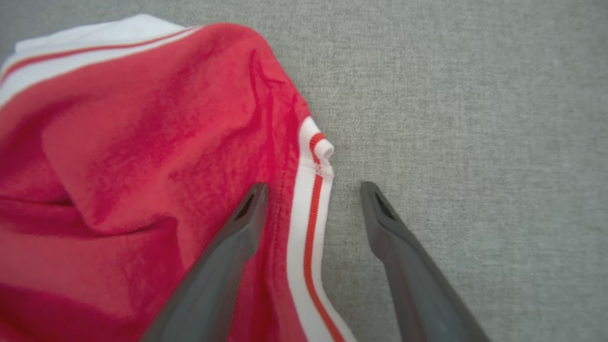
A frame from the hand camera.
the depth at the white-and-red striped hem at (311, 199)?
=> approximately 97 millimeters
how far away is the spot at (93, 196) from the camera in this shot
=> approximately 81 millimeters
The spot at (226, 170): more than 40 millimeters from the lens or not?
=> yes
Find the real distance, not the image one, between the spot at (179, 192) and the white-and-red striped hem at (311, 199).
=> approximately 51 millimeters
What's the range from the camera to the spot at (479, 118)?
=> approximately 105 millimeters
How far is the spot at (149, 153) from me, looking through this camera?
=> approximately 86 millimeters
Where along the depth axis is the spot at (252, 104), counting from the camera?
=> approximately 97 millimeters
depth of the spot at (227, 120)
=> approximately 93 millimeters
